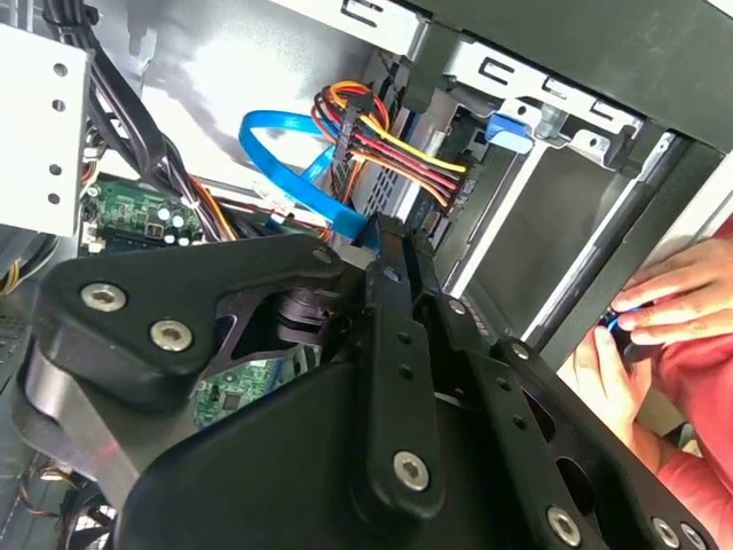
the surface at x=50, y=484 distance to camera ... 35.9 cm
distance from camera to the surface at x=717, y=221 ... 44.3 cm
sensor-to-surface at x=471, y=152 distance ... 17.5 cm
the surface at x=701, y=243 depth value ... 44.0 cm
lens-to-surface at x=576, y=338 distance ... 21.5 cm
